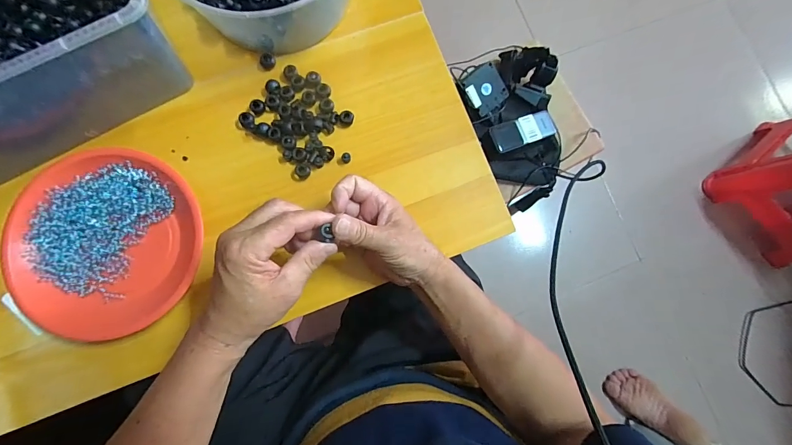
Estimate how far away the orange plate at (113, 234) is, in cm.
38.1
